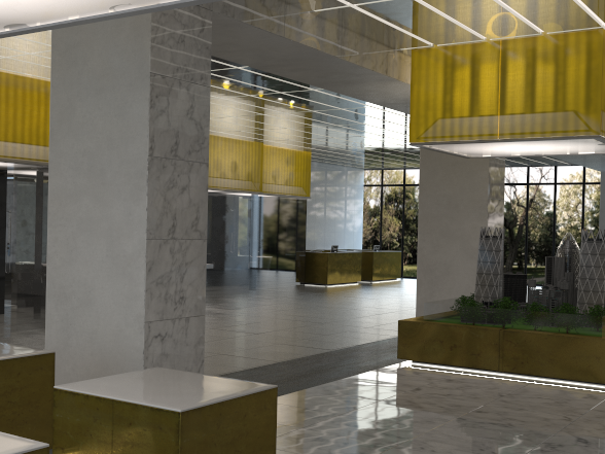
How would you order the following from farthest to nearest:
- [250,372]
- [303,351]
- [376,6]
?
[303,351] → [250,372] → [376,6]

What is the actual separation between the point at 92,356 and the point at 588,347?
9.12 metres

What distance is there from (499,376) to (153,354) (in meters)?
8.32

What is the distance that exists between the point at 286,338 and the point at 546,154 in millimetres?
6611

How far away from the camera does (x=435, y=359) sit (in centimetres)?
1753

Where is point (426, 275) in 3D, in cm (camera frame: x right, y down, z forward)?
(291, 121, 2346)

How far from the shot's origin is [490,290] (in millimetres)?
19360

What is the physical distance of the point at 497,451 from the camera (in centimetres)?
1120

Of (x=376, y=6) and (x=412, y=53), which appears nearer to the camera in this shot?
(x=376, y=6)

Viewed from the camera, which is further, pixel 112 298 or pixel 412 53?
pixel 412 53

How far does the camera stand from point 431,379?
16.3 m

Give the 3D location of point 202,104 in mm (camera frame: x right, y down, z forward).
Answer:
(-1277, -1593, 11515)

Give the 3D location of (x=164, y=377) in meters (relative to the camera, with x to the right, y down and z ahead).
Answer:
(-1.23, 1.37, 7.94)

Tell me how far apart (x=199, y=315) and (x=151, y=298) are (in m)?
1.11

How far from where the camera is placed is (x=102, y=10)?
651 cm

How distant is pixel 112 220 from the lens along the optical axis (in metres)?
10.7

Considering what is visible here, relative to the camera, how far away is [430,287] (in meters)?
23.4

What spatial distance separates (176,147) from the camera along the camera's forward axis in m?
11.0

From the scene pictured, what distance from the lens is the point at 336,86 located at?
18.3m

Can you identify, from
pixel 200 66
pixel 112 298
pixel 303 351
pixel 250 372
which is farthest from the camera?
pixel 303 351

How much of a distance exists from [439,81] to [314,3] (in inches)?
167

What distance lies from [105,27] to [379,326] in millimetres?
15290
